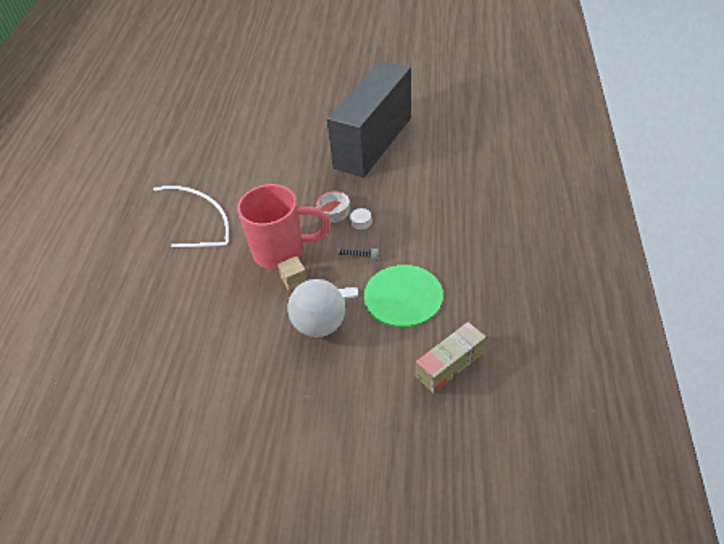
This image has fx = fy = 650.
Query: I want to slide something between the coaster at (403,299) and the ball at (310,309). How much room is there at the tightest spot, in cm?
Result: 3.5
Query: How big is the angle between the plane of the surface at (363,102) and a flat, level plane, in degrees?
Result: 0
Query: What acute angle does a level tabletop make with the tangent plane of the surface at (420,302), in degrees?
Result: 0
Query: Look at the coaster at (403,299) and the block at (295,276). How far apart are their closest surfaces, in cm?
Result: 7.5
